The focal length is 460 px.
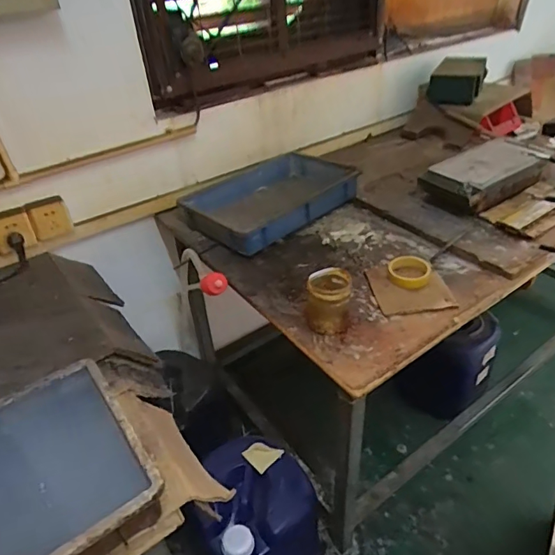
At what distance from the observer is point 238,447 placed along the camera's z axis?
1.229 m

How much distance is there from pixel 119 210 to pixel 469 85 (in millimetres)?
1275

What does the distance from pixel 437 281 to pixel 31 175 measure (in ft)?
3.139

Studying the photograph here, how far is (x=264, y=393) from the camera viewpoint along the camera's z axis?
5.580ft

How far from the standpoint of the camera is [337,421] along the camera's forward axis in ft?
5.223

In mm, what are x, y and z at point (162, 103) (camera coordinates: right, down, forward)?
(-314, -479, 1254)

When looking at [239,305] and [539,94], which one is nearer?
[239,305]

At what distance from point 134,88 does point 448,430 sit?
4.418ft

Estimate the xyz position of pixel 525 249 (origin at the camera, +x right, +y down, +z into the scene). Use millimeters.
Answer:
(578, -65, 1066)

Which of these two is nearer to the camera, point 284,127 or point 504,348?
point 284,127

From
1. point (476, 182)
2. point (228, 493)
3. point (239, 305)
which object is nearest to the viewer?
point (228, 493)

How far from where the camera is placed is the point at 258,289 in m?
1.029

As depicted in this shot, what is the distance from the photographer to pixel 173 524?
2.058ft

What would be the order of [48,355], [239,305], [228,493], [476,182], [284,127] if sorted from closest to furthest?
1. [228,493]
2. [48,355]
3. [476,182]
4. [284,127]
5. [239,305]

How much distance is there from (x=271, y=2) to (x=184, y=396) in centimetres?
120.4

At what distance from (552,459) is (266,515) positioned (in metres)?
1.088

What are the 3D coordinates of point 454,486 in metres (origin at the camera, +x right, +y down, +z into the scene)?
(0.572, 0.675, 1.476)

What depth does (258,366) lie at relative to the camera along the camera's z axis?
1767mm

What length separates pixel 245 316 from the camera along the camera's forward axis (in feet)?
6.078

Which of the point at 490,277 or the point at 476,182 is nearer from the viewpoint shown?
the point at 490,277

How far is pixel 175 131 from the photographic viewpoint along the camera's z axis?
4.177 feet

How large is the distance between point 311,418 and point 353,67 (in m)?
1.223

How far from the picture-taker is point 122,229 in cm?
130.2
